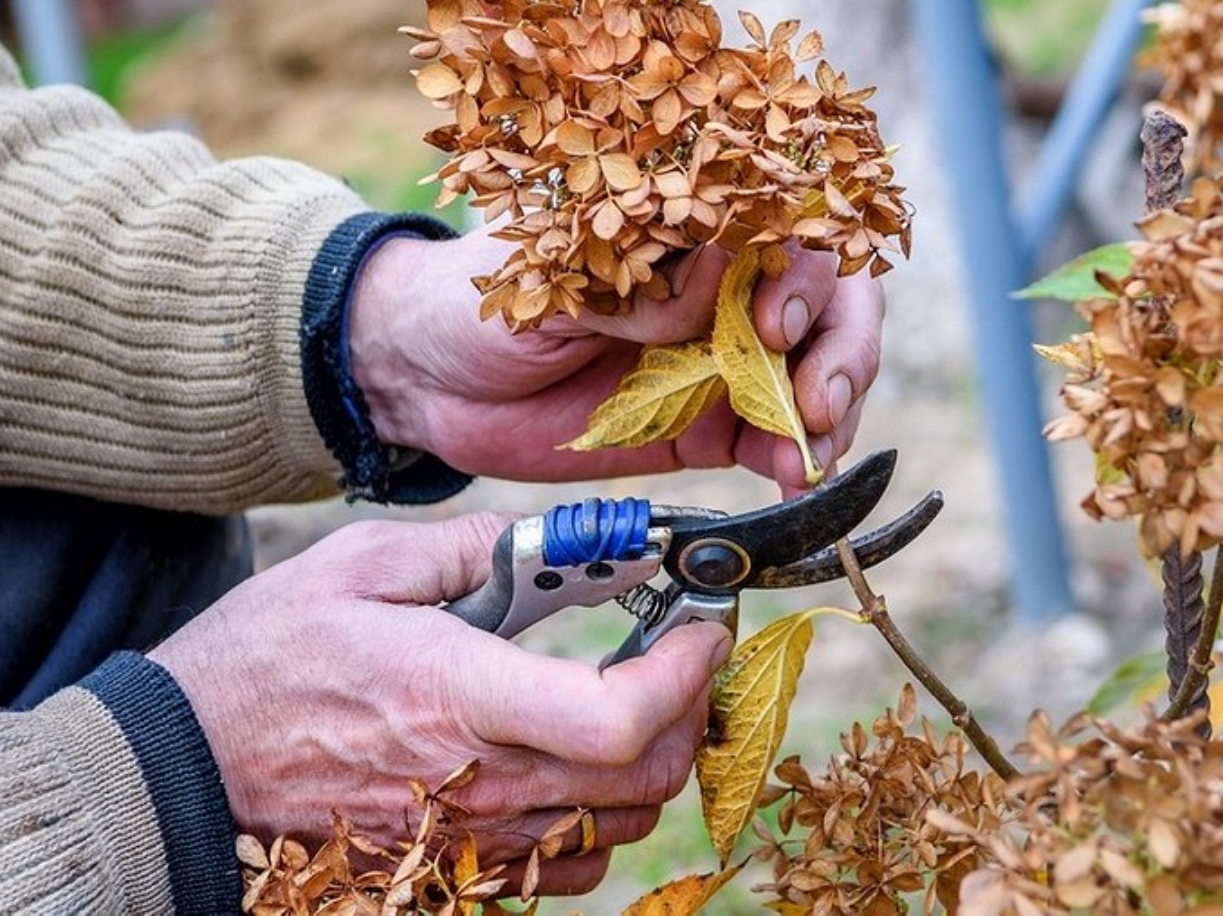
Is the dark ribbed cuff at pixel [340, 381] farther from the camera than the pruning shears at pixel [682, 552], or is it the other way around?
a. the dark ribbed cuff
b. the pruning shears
a. the dark ribbed cuff

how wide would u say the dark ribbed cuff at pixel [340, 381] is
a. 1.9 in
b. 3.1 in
b. 3.1 in

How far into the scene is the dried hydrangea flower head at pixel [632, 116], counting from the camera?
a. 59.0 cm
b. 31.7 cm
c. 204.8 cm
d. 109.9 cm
a. 59.0 cm

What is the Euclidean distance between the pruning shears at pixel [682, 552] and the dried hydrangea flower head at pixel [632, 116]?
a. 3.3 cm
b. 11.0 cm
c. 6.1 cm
b. 11.0 cm

